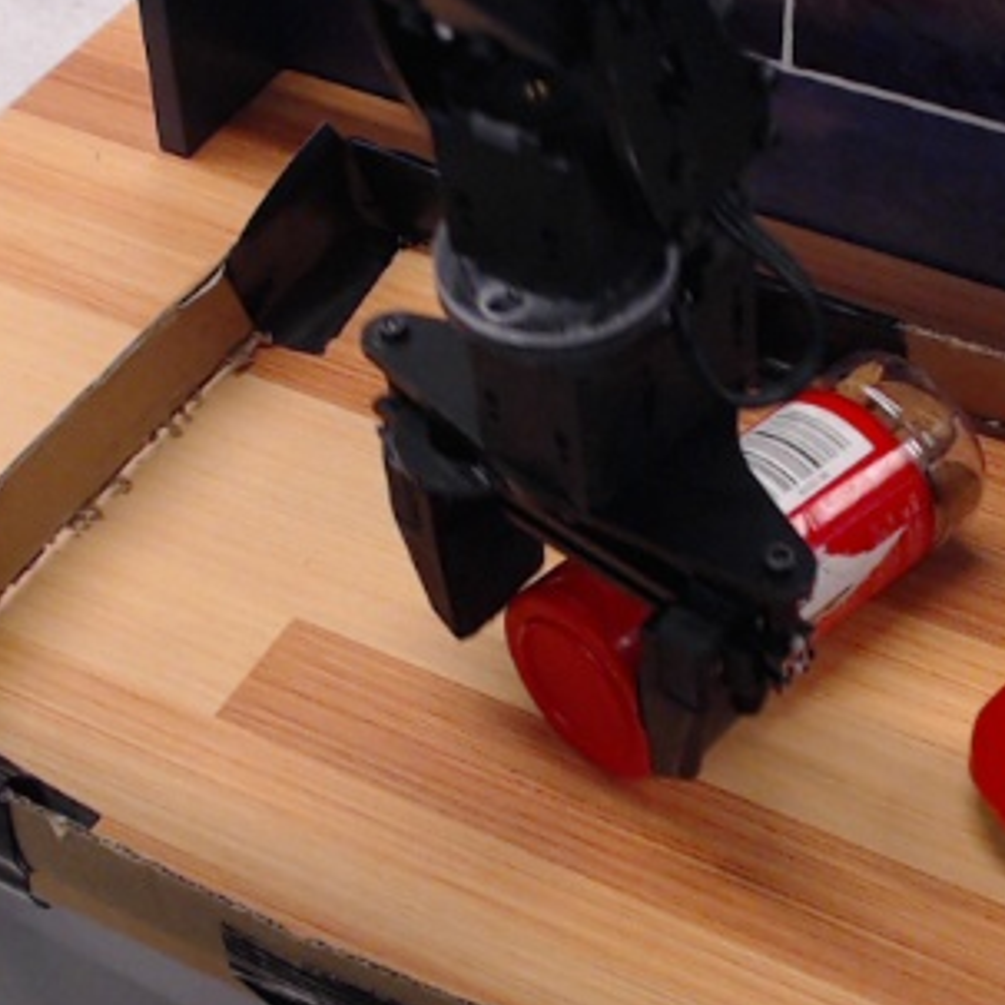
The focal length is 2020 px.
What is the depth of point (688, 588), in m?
0.359
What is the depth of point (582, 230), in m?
0.301
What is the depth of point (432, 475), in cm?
37.9
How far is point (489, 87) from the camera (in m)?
0.300
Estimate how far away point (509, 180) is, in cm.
30.1
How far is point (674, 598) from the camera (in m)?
0.358
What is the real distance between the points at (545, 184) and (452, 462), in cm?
9.6
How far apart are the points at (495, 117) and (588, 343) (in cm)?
3.9
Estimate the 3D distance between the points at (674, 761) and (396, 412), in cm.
8.6
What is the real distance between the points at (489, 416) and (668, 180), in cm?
6.8
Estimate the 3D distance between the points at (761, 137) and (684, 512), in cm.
6.6
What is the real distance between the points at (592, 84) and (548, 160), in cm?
1.5
